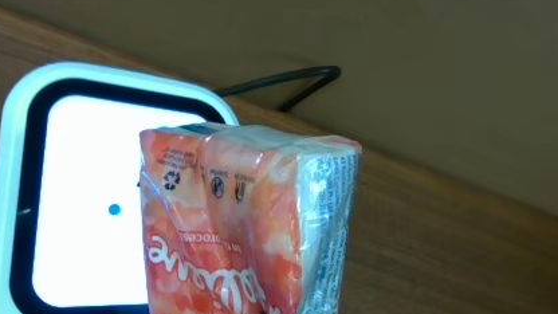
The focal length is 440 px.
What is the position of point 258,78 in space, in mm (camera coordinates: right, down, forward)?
(-14, -52, 294)

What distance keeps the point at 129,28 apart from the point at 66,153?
0.137 m

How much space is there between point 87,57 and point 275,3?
4.79 inches

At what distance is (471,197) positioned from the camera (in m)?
0.387

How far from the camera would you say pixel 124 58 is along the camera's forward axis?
281mm

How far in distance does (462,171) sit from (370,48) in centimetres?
16.5

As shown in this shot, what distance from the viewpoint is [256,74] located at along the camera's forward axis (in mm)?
291

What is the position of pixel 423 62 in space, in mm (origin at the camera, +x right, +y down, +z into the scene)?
(90, -59, 274)

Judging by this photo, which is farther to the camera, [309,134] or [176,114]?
[309,134]

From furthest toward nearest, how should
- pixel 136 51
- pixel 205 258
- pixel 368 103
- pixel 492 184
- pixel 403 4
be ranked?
pixel 492 184
pixel 368 103
pixel 136 51
pixel 403 4
pixel 205 258

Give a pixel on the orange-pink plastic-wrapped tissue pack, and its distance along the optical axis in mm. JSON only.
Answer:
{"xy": [250, 246], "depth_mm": 92}

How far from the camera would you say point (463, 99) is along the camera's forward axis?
11.75 inches

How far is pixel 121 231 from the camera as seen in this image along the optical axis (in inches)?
6.17

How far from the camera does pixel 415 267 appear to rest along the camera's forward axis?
0.316m

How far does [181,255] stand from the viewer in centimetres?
10.5

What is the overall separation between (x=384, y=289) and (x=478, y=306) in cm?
9.1

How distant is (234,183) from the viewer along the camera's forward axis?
9.3 cm

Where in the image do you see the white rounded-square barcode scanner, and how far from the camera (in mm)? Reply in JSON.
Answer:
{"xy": [74, 205], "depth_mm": 152}

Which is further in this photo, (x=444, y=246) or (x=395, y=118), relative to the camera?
(x=444, y=246)
